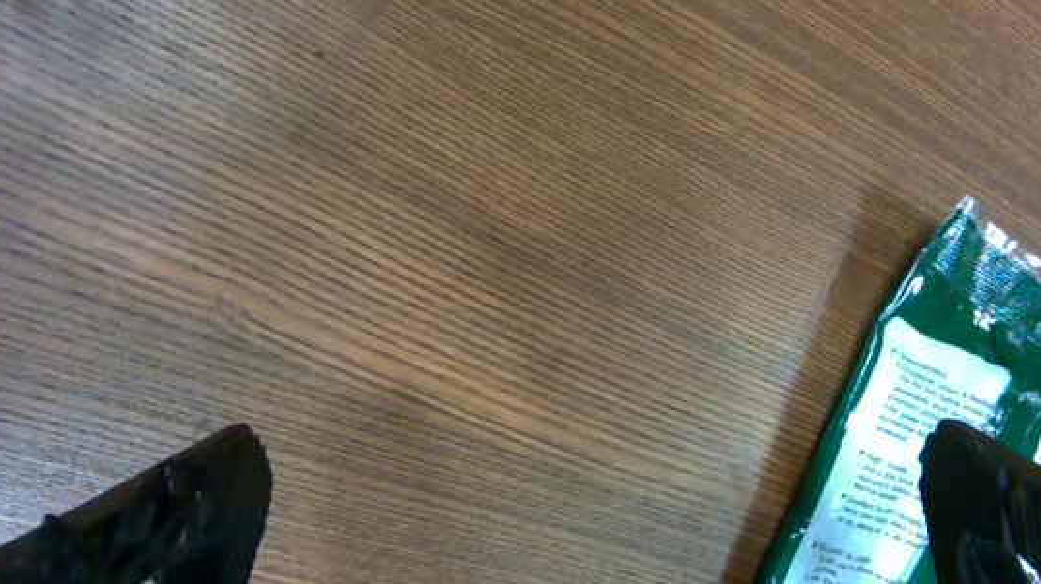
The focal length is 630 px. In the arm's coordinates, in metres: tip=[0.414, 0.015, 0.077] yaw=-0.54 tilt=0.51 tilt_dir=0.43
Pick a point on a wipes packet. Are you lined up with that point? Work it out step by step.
Wipes packet: pixel (991, 354)
Where the gripper would land: (499, 342)
Gap right in the image ≈ 0.178 m
Gap up in the image ≈ -0.013 m
Image right, in the arm's axes = (cos(yaw), sin(yaw)) = (cos(-0.54), sin(-0.54)) = (0.858, -0.514)
Image up, in the arm's axes = (-sin(yaw), cos(yaw)) = (0.514, 0.858)
Move = gap right · image right + gap up · image up = 0.178 · (0.858, -0.514) + (-0.013) · (0.514, 0.858) = (0.146, -0.103) m
Goal = tip + move = (0.414, 0.015) + (0.146, -0.103) = (0.560, -0.088) m
Length of the move = √(0.146² + (-0.103)²) = 0.179 m
Lined up (within 0.02 m)? 0.179 ≥ 0.02, so no
